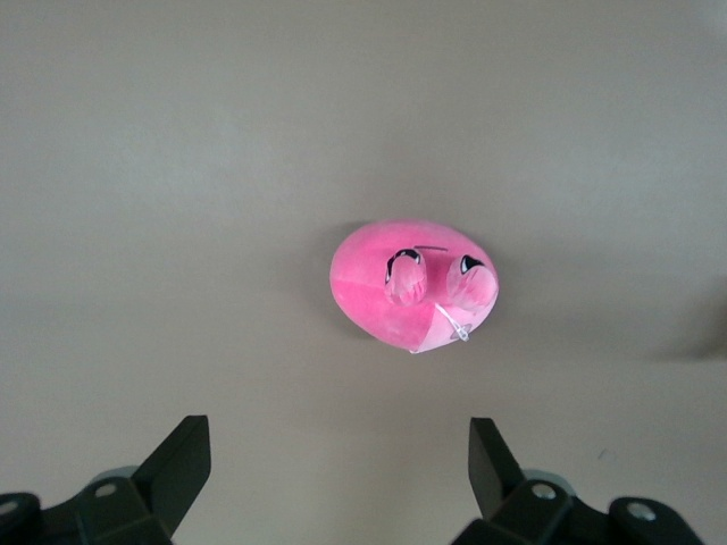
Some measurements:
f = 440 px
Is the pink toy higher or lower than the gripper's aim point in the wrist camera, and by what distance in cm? Up 3.7 centimetres.
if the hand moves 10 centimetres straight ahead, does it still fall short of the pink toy Yes.
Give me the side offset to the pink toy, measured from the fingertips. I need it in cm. Right 5.3 centimetres.
